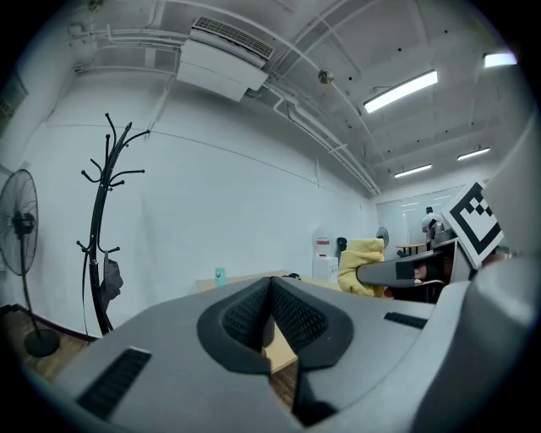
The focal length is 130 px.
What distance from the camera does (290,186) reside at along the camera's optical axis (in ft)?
6.734

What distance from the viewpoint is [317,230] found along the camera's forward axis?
2211 mm

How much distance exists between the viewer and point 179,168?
3.686 feet

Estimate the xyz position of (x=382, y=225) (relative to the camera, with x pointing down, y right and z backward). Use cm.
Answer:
(55.6, 542.3, -501.9)

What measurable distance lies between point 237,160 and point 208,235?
0.994 metres

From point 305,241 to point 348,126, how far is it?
3.564 metres

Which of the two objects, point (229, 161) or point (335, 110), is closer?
point (229, 161)

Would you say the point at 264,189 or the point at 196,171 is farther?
the point at 264,189

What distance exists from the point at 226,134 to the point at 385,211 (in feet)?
23.385

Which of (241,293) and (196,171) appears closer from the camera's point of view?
(241,293)

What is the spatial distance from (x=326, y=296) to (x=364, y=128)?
4.716m

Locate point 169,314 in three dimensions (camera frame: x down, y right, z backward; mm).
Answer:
(52, -52, -46)

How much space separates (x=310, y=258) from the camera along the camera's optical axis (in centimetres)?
211.5

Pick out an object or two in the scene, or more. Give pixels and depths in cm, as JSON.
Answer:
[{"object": "cloth", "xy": [359, 261], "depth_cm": 13.9}]

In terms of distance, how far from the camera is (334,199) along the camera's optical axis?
2.946 metres

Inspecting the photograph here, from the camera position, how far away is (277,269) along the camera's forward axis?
1661 millimetres

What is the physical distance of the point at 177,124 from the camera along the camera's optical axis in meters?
1.130

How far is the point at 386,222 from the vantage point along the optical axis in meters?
4.861
